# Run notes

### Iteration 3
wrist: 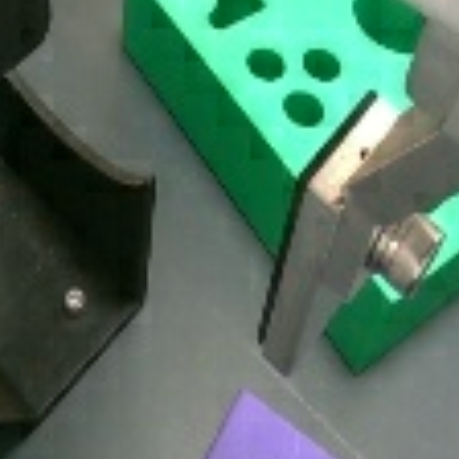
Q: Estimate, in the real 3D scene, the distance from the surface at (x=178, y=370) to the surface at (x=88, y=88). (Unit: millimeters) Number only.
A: 167
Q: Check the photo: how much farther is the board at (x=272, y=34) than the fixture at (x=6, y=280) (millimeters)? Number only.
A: 63
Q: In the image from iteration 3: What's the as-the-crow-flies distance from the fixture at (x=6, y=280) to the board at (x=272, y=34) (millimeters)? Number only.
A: 186
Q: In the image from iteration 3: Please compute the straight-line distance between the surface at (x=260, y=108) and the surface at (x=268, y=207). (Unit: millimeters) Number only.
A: 40

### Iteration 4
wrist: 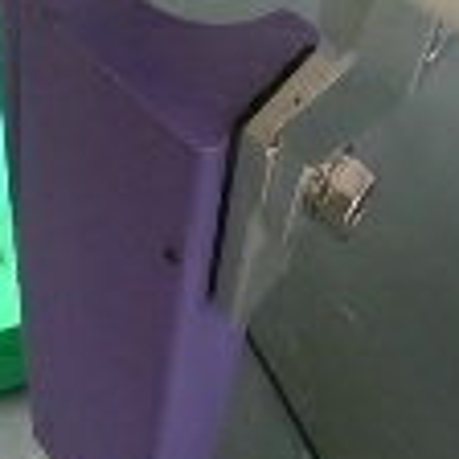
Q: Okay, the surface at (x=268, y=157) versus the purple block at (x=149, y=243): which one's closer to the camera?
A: surface at (x=268, y=157)
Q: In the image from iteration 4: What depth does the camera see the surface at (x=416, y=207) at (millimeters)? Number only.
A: 344
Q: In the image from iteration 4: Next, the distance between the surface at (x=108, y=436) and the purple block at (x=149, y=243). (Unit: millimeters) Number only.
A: 75

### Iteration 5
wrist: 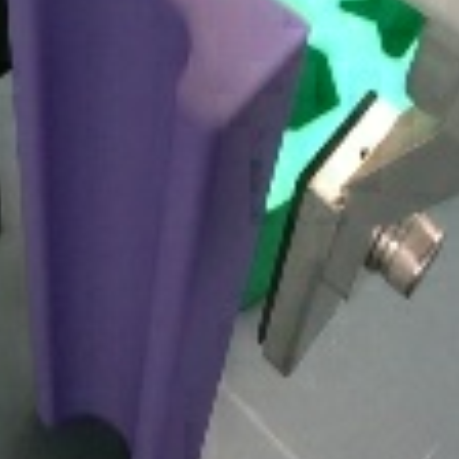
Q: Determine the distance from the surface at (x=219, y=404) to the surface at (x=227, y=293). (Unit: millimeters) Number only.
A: 100
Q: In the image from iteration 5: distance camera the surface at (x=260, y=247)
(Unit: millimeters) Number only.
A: 265
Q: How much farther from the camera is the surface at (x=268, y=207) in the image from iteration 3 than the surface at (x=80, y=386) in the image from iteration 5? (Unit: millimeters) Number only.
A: 126
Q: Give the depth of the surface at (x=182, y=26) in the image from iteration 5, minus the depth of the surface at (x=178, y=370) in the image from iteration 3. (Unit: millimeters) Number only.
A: -191
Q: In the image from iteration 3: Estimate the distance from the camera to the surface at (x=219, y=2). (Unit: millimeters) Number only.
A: 436
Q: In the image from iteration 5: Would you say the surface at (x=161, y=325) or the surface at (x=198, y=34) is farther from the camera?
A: surface at (x=161, y=325)
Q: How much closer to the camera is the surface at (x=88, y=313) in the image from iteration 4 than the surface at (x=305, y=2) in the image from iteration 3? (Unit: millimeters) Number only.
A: 239
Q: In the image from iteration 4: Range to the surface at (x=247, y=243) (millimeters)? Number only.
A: 131
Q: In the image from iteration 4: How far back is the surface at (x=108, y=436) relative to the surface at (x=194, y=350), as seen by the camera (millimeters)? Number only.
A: 31
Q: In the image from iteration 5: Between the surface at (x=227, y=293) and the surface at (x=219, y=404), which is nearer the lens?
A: surface at (x=227, y=293)
